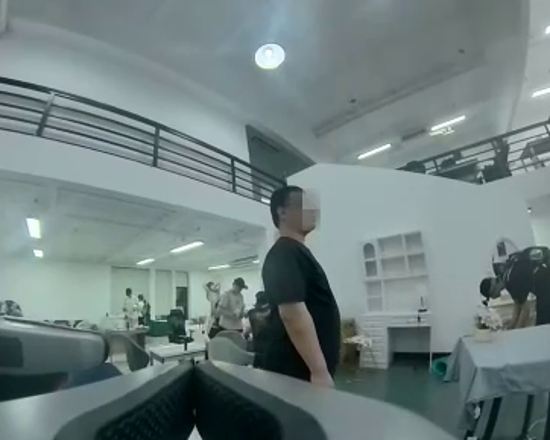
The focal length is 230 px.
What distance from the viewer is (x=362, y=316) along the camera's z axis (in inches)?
157.36

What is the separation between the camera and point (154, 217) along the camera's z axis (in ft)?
12.407

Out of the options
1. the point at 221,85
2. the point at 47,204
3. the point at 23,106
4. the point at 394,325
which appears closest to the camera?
the point at 23,106

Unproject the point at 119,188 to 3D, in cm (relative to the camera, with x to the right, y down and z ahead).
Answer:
(-198.4, -46.9, 254.3)

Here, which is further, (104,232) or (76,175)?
(104,232)

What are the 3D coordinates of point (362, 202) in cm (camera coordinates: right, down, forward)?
(169.0, -34.6, 466.8)

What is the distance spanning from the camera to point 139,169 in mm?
2826

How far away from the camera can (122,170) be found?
2.627 meters

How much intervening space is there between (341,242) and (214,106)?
400.2 centimetres

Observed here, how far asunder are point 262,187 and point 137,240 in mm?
3184

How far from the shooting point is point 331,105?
7265mm

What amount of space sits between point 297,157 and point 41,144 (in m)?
7.608

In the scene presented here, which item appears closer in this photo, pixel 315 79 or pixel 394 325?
pixel 394 325

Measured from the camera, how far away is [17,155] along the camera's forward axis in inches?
61.99

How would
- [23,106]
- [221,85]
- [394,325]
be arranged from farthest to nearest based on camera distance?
1. [221,85]
2. [394,325]
3. [23,106]

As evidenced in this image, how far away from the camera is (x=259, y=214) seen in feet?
15.003

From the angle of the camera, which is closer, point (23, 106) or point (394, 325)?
point (23, 106)

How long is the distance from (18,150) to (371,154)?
10.540m

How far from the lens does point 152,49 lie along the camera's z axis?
3.745m

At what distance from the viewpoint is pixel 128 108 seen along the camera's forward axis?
10.547 ft

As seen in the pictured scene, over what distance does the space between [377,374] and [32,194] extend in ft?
19.728

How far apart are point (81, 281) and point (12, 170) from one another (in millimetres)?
5121

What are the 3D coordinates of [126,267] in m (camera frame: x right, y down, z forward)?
(-4.770, 1.541, 6.342)
